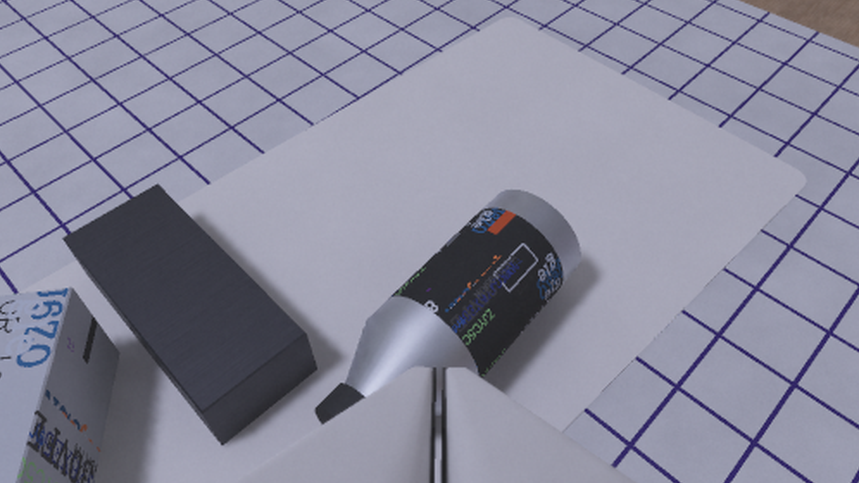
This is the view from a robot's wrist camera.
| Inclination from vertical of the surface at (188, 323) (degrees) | 90 |
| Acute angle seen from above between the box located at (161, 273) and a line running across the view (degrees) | 46 |
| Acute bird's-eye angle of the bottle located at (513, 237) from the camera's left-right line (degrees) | 50 |
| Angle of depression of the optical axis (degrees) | 51 |
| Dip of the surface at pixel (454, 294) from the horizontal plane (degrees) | 7 |
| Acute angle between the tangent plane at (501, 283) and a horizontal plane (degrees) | 32 |
